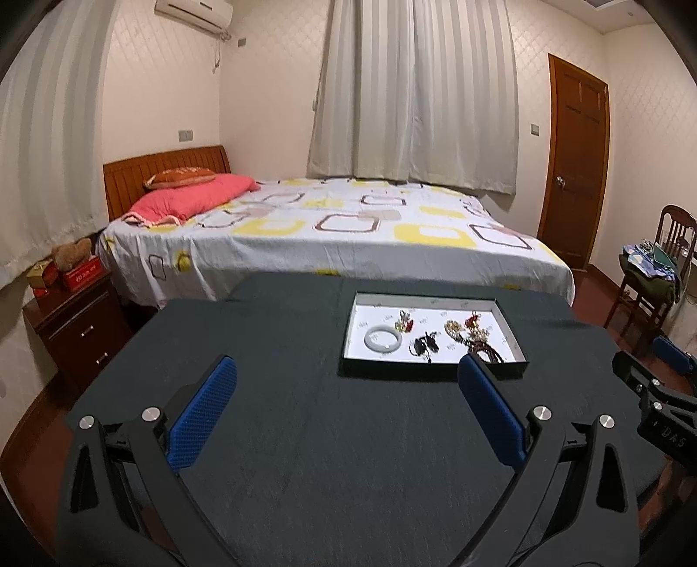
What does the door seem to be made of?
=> The door seems to be made of wood.
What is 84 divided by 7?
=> 84 divided by 7 is 12.
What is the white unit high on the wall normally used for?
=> Cooling or heating the room
Give the depth of the table at pixel <305, 436> relative to the camera.
=> 31.3cm
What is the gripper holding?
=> Nothing
